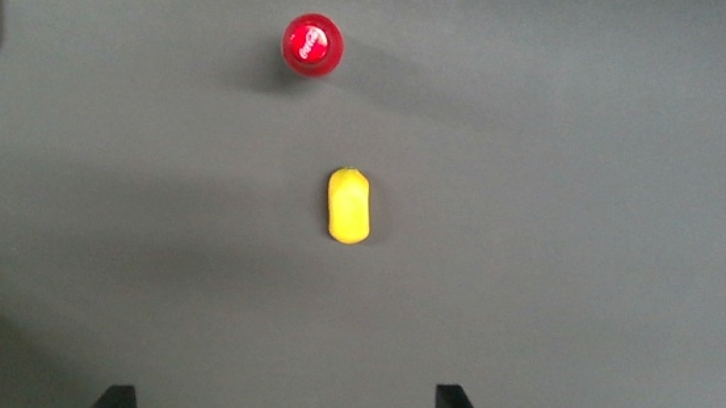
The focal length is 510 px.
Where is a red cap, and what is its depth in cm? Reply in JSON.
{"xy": [313, 42], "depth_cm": 34.8}
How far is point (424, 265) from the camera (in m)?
0.58
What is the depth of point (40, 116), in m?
0.54
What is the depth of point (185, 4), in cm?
50.0
